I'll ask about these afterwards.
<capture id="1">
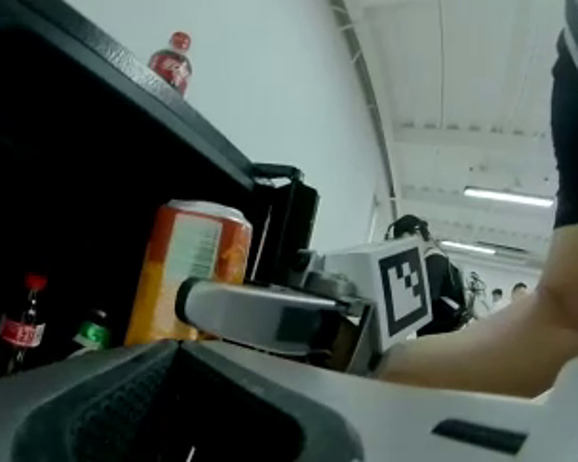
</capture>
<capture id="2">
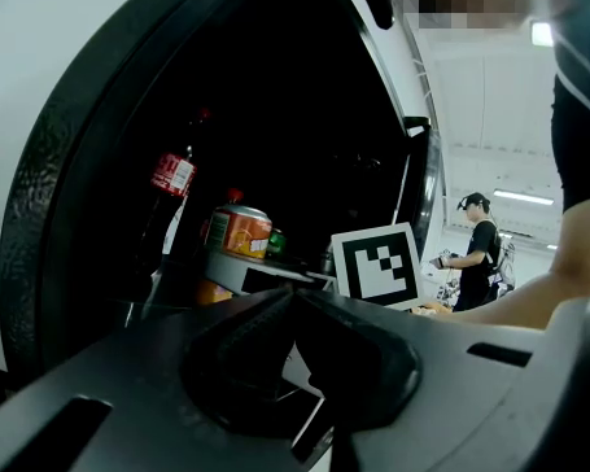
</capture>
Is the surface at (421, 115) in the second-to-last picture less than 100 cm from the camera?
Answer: No
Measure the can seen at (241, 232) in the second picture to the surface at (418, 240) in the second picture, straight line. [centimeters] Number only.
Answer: 24.4
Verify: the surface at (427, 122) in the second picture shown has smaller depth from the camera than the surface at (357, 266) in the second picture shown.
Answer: No
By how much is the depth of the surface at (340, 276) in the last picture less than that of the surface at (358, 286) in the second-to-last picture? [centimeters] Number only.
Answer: 5.8
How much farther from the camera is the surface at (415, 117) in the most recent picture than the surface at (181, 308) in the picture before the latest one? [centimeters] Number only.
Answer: 13.0
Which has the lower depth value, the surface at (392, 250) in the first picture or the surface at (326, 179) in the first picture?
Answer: surface at (392, 250) in the first picture
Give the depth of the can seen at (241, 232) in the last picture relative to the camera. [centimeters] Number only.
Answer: 18.6
